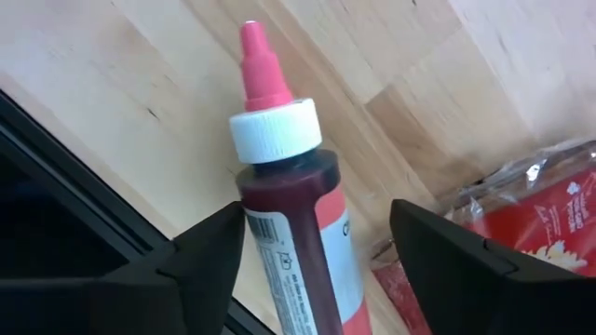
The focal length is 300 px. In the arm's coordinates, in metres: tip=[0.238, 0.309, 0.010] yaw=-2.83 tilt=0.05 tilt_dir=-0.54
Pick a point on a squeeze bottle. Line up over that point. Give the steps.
Squeeze bottle: at (293, 232)
Where the gripper would land: (326, 218)
Offset right in the image: about -0.011 m
Offset up in the image: about 0.008 m (measured parallel to the ground, though from here the point appears below the landing spot)
Image right, in the arm's axes = (cos(yaw), sin(yaw)) = (cos(-2.83), sin(-2.83)) = (-0.952, -0.307)
Image up, in the arm's axes = (-sin(yaw), cos(yaw)) = (0.307, -0.952)
Move = offset right * image right + offset up * image up = -0.011 * (-0.952, -0.307) + 0.008 * (0.307, -0.952) = (0.013, -0.004) m
New position = tip + move = (0.238, 0.309) + (0.013, -0.004) = (0.251, 0.305) m
Distance to move = sqrt(0.013^2 + (-0.004)^2) = 0.014 m
Lined up before the move (within 0.02 m)? 0.014 < 0.02, so yes
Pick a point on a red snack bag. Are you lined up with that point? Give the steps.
Red snack bag: at (521, 214)
Where the gripper would land: (326, 218)
Offset right in the image: about 0.074 m
Offset up in the image: about -0.001 m
Image right, in the arm's axes = (cos(yaw), sin(yaw)) = (cos(-2.83), sin(-2.83)) = (-0.952, -0.307)
Image up, in the arm's axes = (-sin(yaw), cos(yaw)) = (0.307, -0.952)
Move = offset right * image right + offset up * image up = 0.074 * (-0.952, -0.307) + (-0.001) * (0.307, -0.952) = (-0.071, -0.022) m
New position = tip + move = (0.238, 0.309) + (-0.071, -0.022) = (0.167, 0.287) m
Distance to move = sqrt((-0.071)^2 + (-0.022)^2) = 0.074 m
Lined up (within 0.02 m)? 0.074 >= 0.02, so no
